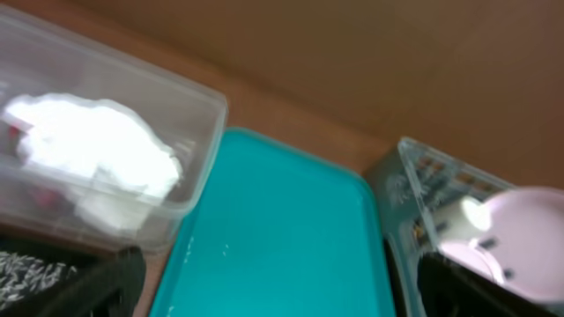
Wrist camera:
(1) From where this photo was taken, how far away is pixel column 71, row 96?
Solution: In this image, the depth of pixel column 71, row 96 is roughly 35.7 cm.
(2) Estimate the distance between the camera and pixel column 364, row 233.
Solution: The camera sees pixel column 364, row 233 at a depth of 47.5 cm.
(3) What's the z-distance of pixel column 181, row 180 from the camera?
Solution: The photo places pixel column 181, row 180 at a depth of 37.1 cm.
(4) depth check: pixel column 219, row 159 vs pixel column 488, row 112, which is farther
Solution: From the camera's viewpoint, the farther of pixel column 219, row 159 and pixel column 488, row 112 is pixel column 488, row 112.
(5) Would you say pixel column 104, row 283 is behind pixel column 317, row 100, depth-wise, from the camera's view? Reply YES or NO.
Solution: NO
